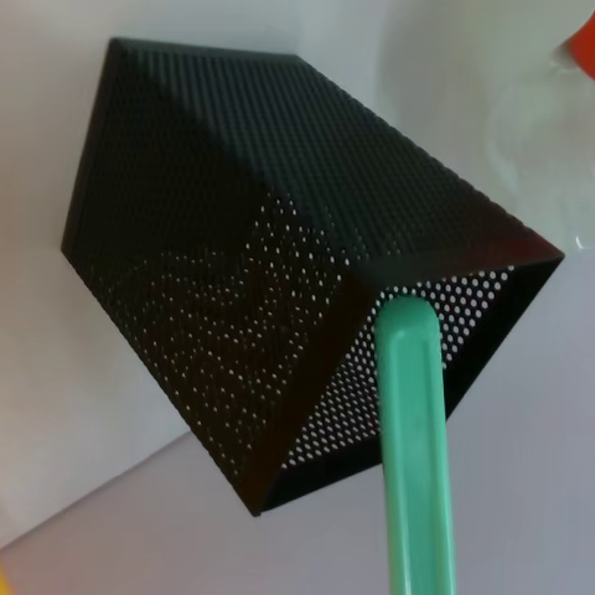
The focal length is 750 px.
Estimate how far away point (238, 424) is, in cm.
17.9
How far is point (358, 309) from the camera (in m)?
0.147
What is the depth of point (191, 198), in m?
0.183
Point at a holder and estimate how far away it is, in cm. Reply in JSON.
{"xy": [241, 285], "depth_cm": 17.3}
